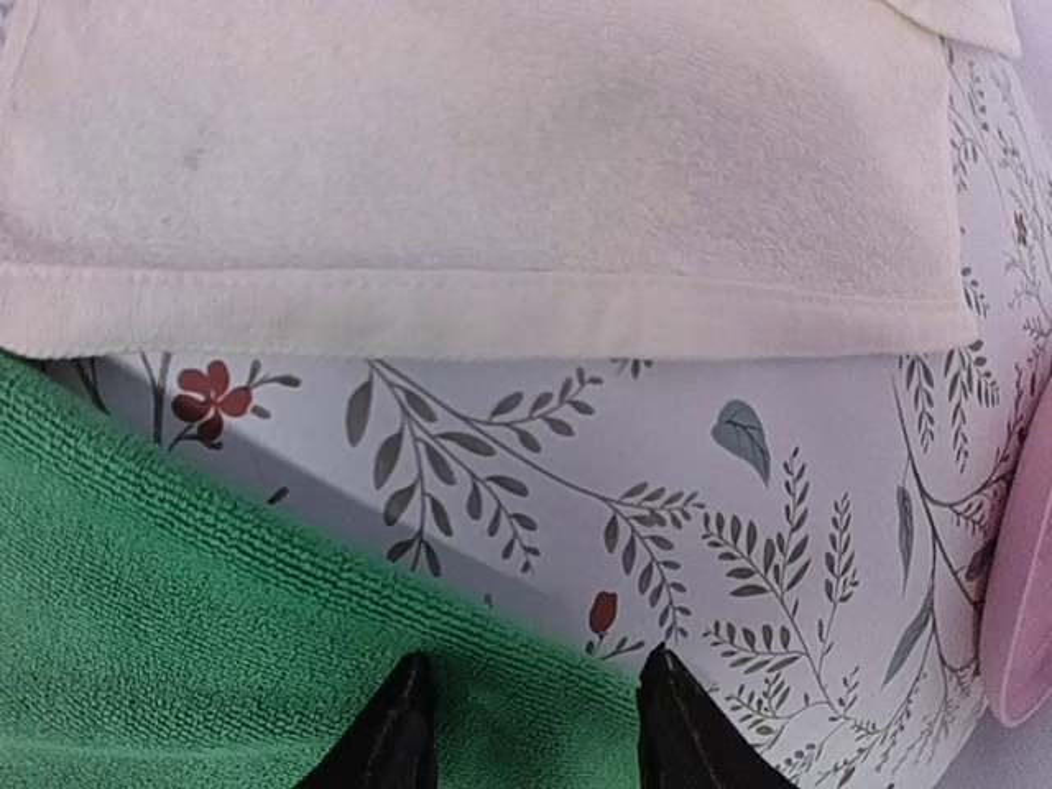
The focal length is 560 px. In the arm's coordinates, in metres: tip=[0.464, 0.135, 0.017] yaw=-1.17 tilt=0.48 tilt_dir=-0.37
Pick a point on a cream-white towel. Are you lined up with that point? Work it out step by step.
Cream-white towel: at (484, 179)
Going straight down, the gripper lands at: (531, 671)
Error right in the picture ≈ -0.004 m
Error up in the picture ≈ 0.088 m
Picture right, in the arm's axes = (cos(yaw), sin(yaw)) = (cos(-1.17), sin(-1.17)) = (0.390, -0.921)
Picture up, in the arm's axes = (-sin(yaw), cos(yaw)) = (0.921, 0.390)
Move = error right × picture right + error up × picture up = -0.004 × (0.390, -0.921) + 0.088 × (0.921, 0.390) = (0.079, 0.038) m
Goal = tip + move = (0.464, 0.135) + (0.079, 0.038) = (0.543, 0.173) m
Length of the move = √(0.079² + 0.038²) = 0.088 m
Lined up (within 0.02 m)? 0.088 ≥ 0.02, so no
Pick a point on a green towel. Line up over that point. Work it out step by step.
Green towel: at (194, 641)
Going straight down, the gripper lands at: (531, 671)
Error right in the picture ≈ -0.060 m
Error up in the picture ≈ 0.013 m
Picture right, in the arm's axes = (cos(yaw), sin(yaw)) = (cos(-1.17), sin(-1.17)) = (0.390, -0.921)
Picture up, in the arm's axes = (-sin(yaw), cos(yaw)) = (0.921, 0.390)
Move = error right × picture right + error up × picture up = -0.060 × (0.390, -0.921) + 0.013 × (0.921, 0.390) = (-0.011, 0.060) m
Goal = tip + move = (0.464, 0.135) + (-0.011, 0.060) = (0.453, 0.195) m
Length of the move = √((-0.011)² + 0.060²) = 0.061 m
Lined up already (within 0.02 m)? 0.061 ≥ 0.02, so no
